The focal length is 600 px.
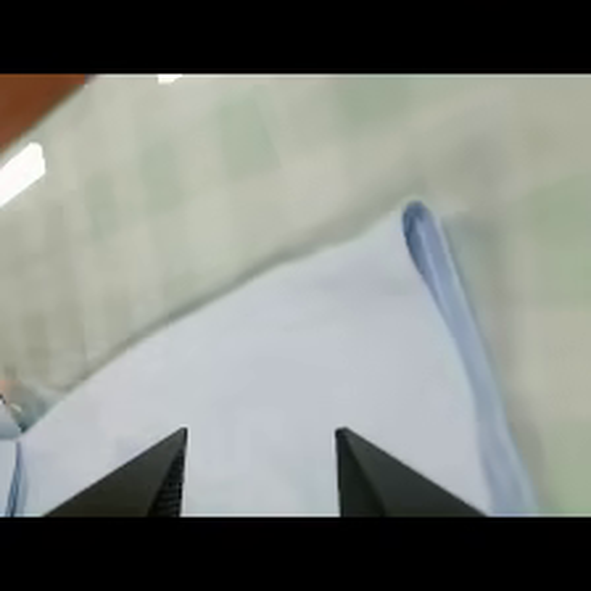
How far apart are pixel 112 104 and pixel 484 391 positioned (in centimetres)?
29.9

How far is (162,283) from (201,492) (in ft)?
0.445

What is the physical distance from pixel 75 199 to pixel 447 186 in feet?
0.977

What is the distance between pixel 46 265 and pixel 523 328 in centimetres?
37.9

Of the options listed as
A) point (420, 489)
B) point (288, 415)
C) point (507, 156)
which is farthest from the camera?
point (288, 415)

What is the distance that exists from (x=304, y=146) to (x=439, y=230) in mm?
81

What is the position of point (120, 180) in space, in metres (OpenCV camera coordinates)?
(-0.091, -0.098, 0.402)

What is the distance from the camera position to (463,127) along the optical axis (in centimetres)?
22.8

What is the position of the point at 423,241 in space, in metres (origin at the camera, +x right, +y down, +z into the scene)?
(0.069, -0.036, 0.251)

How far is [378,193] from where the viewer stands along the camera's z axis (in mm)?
260

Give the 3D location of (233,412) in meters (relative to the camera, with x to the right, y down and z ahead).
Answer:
(-0.014, 0.050, 0.356)

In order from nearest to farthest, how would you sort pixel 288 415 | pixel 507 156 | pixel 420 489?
pixel 420 489 < pixel 507 156 < pixel 288 415

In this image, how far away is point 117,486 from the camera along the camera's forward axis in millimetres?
146

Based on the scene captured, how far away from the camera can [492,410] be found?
0.782ft

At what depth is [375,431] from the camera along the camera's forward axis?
283 mm

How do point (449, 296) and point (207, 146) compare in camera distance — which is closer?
point (449, 296)

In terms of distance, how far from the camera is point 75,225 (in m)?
0.450

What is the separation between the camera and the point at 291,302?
311 millimetres

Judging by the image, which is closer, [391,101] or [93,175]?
[391,101]

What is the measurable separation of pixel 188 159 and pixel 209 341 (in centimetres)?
10.7

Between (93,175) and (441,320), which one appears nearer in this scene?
(441,320)

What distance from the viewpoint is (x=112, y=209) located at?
41.3 cm

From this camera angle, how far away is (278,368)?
325mm
